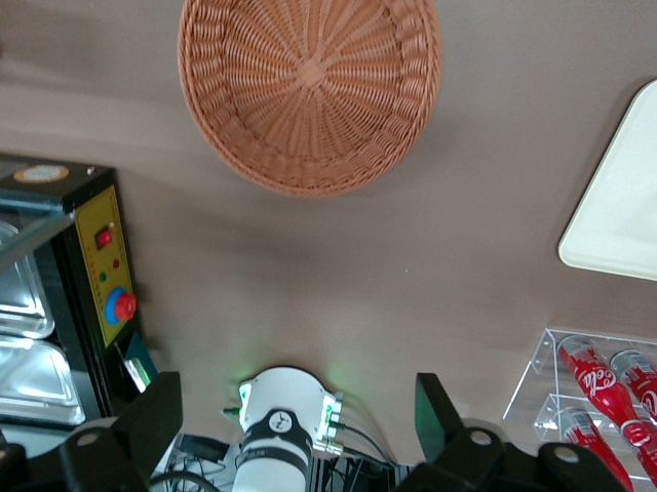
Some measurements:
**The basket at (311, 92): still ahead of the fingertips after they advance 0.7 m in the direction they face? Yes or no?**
no

